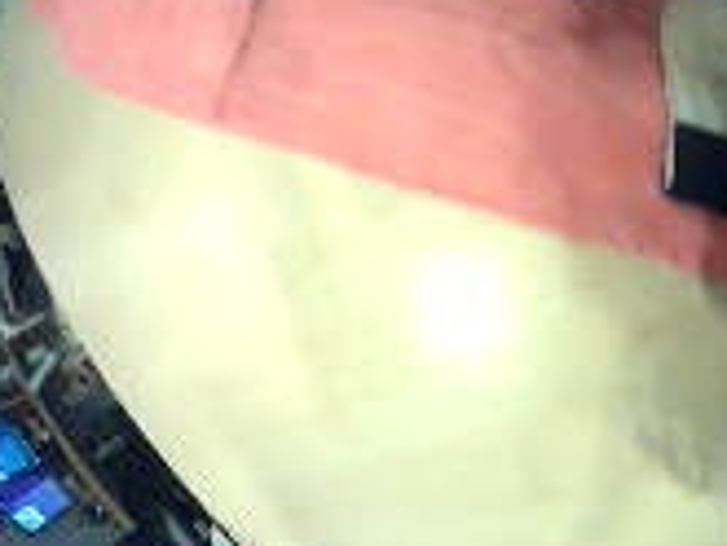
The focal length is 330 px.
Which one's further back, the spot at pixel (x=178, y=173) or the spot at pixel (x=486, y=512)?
spot at pixel (x=178, y=173)
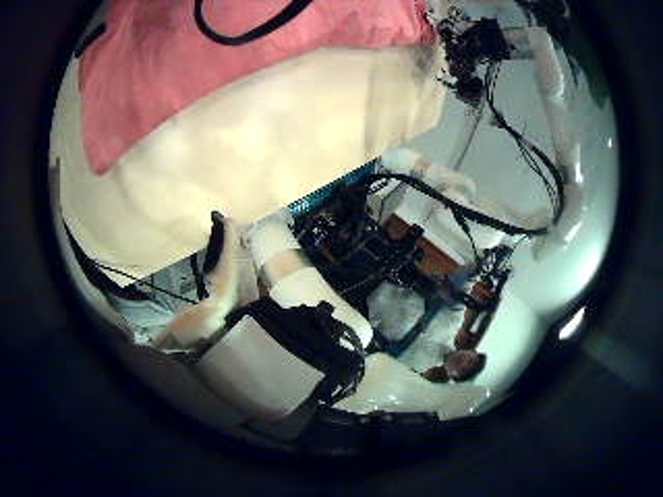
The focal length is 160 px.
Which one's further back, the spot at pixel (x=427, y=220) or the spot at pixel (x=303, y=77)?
spot at pixel (x=427, y=220)
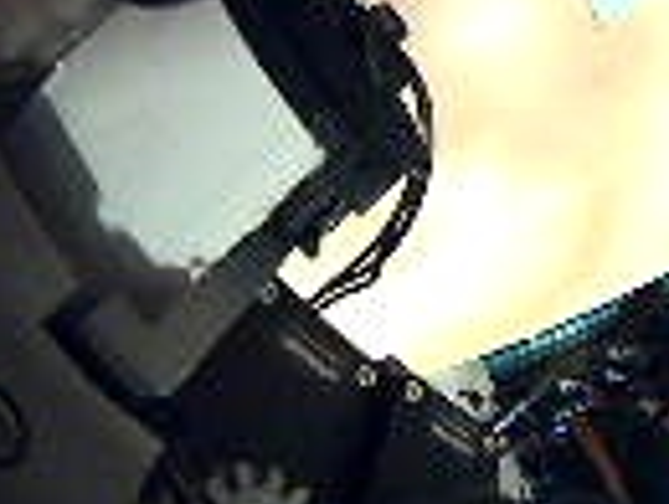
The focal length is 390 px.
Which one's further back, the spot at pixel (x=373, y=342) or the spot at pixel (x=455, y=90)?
spot at pixel (x=373, y=342)
